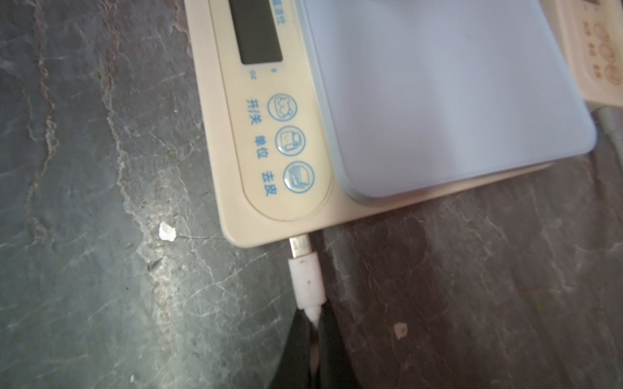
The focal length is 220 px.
Seen from the camera, point (x=409, y=304) lies at a depth of four inches.
Between point (x=56, y=293) and point (x=436, y=286), the nearer to the camera turns out to be point (x=56, y=293).
As far as I can tell, point (x=497, y=107) is four inches from the camera.
From the lens, point (x=201, y=131) is about four inches away.
From the viewpoint of this photo, point (x=80, y=305) is three inches away.
Taking depth into account, point (x=409, y=304) and point (x=80, y=305) are six inches apart.
